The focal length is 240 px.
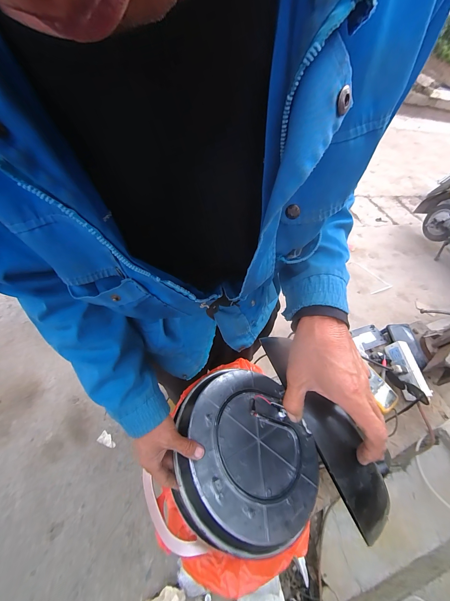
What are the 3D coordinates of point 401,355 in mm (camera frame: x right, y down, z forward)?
(540, 167, 742)

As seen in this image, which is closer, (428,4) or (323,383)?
(428,4)

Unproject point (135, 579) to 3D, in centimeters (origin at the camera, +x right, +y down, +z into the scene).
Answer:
(-33.3, 103.2, 89.4)

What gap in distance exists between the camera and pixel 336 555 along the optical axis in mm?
947

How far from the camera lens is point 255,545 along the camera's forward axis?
37.3 cm

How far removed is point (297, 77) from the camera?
12.1 centimetres

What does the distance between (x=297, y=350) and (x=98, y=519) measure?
4.007ft

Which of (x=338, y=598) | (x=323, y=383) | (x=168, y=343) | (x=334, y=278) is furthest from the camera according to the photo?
(x=338, y=598)

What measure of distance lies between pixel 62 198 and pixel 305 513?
0.57 m

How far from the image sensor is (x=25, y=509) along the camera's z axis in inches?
36.61

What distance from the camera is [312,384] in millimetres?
275

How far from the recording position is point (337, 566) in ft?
3.05

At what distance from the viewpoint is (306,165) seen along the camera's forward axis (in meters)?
0.14

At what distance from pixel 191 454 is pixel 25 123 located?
0.43 m

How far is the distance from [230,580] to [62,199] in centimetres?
60.4

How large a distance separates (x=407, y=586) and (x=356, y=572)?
0.16m

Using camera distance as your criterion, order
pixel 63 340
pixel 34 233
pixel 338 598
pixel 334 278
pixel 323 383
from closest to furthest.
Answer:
pixel 34 233, pixel 323 383, pixel 334 278, pixel 63 340, pixel 338 598

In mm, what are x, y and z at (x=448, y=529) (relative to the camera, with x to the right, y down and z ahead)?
(954, 975, 1030)

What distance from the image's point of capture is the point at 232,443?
44.0 cm

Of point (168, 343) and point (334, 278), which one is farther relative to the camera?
point (168, 343)

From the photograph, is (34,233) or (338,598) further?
(338,598)

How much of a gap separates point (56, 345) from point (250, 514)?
0.40 metres

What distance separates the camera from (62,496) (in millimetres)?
966
